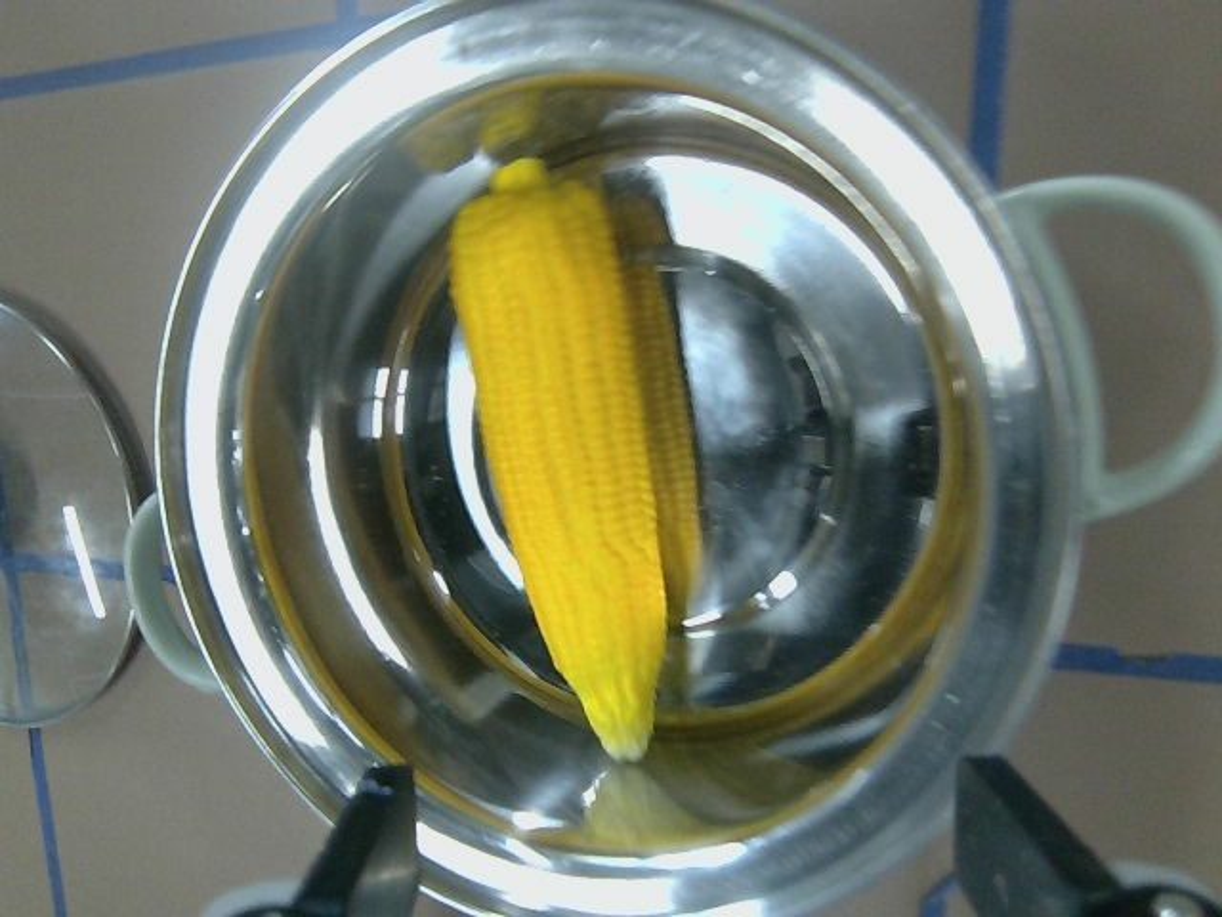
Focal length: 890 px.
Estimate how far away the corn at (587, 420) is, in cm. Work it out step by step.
Real size ≈ 18.1 cm
Edges: (532, 160), (652, 728)
Size in the image = √((652 − 532)² + (728 − 160)²) = 581 px
Depth = focal length × real size ÷ size in the image = 890 × 18.1 ÷ 581 = 27.7 cm
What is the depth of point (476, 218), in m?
0.267
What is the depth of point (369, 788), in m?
0.136
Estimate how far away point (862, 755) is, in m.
0.214
